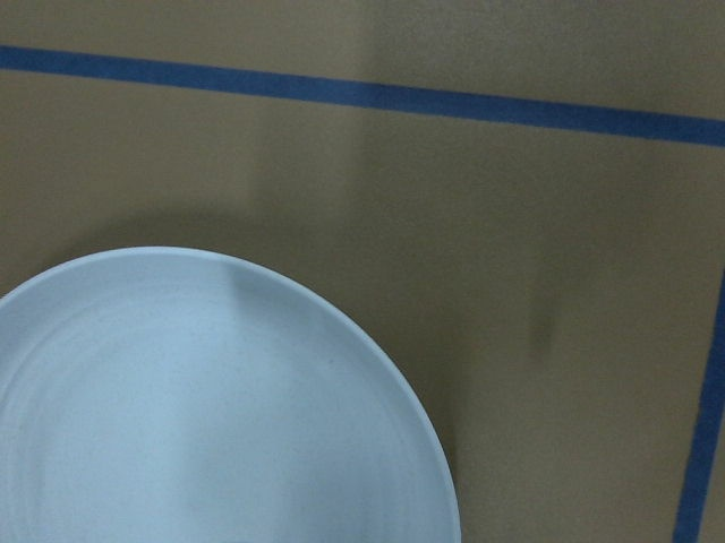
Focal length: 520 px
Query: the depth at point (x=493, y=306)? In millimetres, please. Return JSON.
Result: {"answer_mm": 213}
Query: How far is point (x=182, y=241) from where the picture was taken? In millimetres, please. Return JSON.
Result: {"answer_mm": 226}
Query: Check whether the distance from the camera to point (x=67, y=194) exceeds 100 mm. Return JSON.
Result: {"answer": true}
